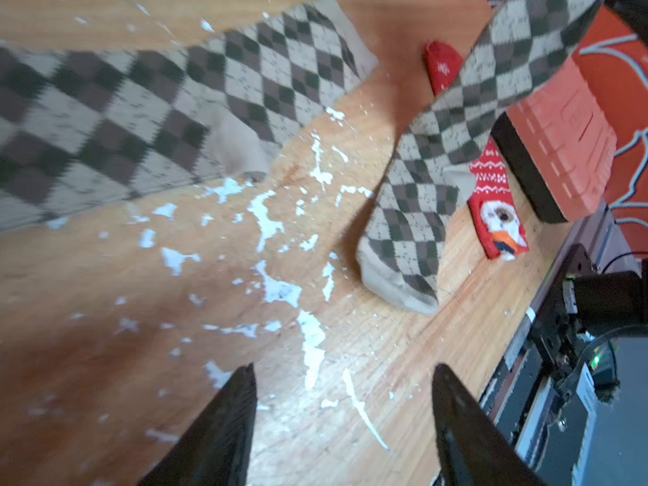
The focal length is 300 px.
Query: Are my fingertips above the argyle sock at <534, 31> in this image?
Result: No
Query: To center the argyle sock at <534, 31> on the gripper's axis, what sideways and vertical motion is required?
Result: Right by 5.0 in, up by 3.8 in
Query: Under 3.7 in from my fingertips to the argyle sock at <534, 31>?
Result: No
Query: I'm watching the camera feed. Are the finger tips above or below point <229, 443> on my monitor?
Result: Above
